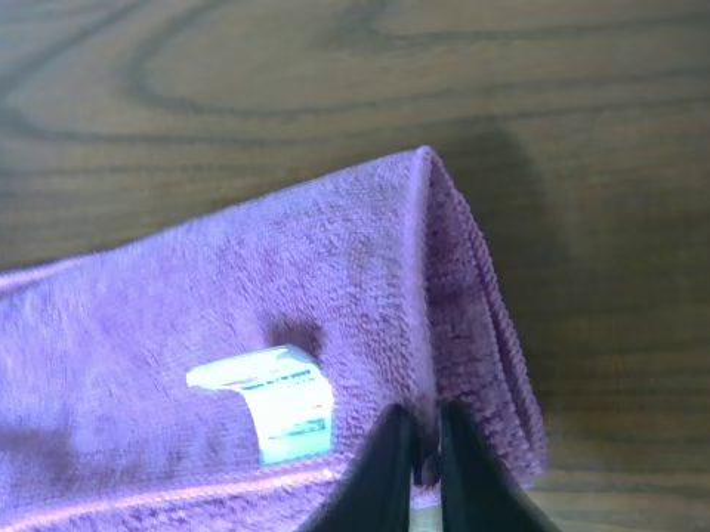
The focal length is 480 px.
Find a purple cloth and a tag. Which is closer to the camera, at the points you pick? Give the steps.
Purple cloth: pixel (132, 319), depth ~ 16.7 cm
Tag: pixel (277, 377), depth ~ 14.0 cm
Comparison: 14.0 < 16.7
Closer to the camera: tag
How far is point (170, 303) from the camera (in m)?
0.16
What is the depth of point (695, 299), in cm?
13.0
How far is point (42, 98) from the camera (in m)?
0.23
